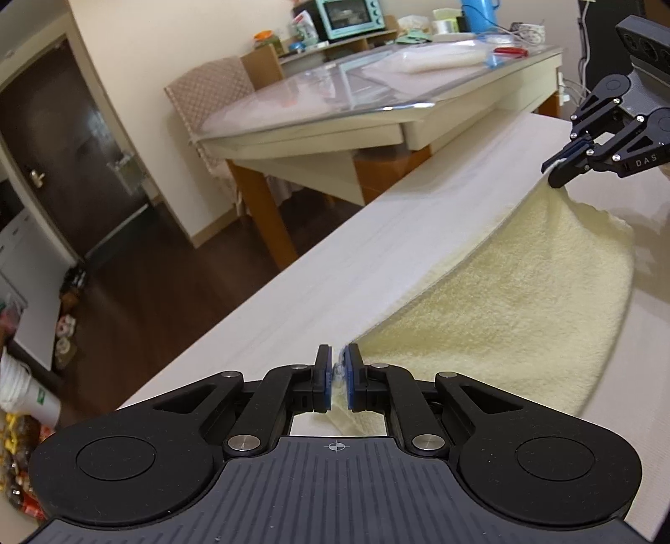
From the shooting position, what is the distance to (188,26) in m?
1.123

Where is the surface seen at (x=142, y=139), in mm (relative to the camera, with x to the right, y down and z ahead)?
(-1017, -725, 1307)

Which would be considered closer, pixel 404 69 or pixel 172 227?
pixel 404 69

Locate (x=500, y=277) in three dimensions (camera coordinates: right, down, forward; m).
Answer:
(0.127, 0.001, 0.217)

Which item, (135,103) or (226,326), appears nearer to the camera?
(226,326)

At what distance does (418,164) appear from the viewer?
1.324 feet

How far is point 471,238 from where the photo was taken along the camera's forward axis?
27.4 centimetres

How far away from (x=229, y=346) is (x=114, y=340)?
1.637 meters

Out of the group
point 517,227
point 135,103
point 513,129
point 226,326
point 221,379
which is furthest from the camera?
point 135,103

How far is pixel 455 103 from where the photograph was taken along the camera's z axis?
377mm

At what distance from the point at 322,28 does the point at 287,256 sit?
1.330m

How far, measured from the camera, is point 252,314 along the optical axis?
0.289m

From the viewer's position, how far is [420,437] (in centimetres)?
6.4

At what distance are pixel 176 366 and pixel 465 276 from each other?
0.894 feet

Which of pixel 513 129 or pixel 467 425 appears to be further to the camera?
pixel 513 129

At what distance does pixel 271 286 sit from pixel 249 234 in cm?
147.5

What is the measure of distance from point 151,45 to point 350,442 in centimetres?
185.0

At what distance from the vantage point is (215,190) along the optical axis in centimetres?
169.3

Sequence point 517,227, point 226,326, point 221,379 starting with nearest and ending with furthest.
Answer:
point 221,379 < point 517,227 < point 226,326

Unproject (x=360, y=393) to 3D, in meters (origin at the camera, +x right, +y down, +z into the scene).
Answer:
(0.008, 0.038, 0.096)

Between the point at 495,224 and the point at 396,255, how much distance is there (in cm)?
10.5

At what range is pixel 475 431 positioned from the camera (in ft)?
0.204

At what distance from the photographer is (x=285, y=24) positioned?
1.409m
